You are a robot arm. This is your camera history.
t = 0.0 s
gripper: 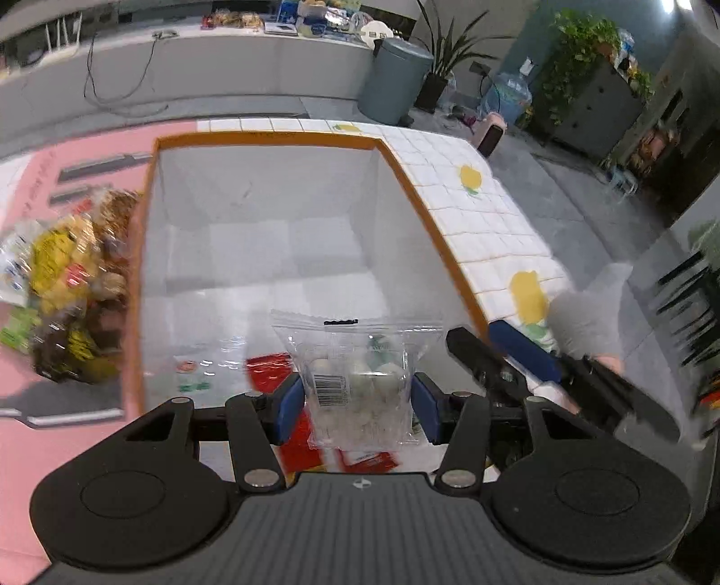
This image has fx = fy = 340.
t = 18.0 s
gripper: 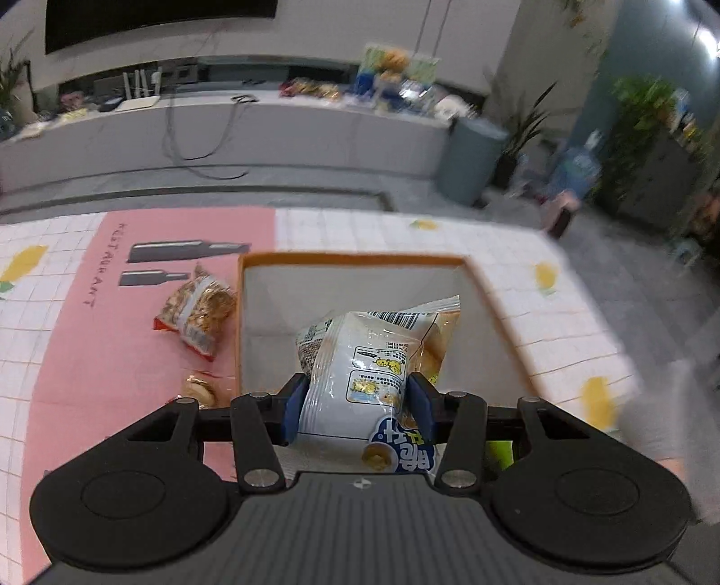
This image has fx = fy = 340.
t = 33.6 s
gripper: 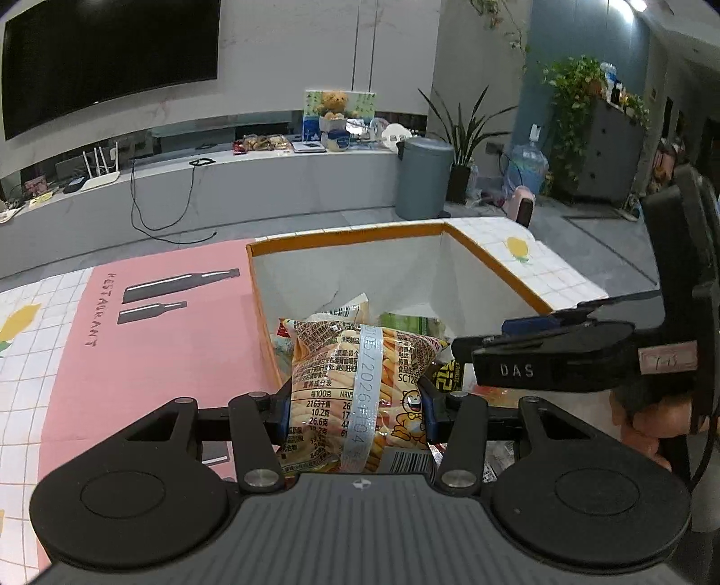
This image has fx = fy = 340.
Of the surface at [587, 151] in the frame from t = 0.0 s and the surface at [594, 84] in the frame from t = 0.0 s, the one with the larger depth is the surface at [587, 151] in the frame from t = 0.0 s.
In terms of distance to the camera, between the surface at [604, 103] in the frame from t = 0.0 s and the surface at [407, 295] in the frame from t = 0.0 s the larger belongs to the surface at [604, 103] in the frame from t = 0.0 s.
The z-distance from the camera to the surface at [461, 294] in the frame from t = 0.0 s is 0.23 m.
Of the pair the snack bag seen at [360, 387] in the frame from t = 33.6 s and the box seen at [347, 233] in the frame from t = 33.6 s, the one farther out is the box.
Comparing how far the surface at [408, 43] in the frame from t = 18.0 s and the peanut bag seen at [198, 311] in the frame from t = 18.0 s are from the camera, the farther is the surface at [408, 43] in the frame from t = 18.0 s.
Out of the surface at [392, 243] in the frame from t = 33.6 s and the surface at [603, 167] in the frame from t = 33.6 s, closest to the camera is the surface at [392, 243] in the frame from t = 33.6 s.
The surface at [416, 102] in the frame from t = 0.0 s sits 1.65 m from the camera.
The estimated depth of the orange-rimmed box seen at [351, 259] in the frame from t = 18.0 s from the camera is 0.28 m.
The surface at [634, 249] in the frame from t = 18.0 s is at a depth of 1.87 m.
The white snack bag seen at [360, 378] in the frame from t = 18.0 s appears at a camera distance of 0.13 m.
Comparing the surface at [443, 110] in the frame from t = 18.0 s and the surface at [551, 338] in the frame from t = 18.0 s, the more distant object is the surface at [443, 110] in the frame from t = 18.0 s.
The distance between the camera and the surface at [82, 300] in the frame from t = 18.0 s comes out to 0.31 m.
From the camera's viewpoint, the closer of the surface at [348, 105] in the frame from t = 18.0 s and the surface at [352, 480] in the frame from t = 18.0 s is the surface at [352, 480] in the frame from t = 18.0 s.
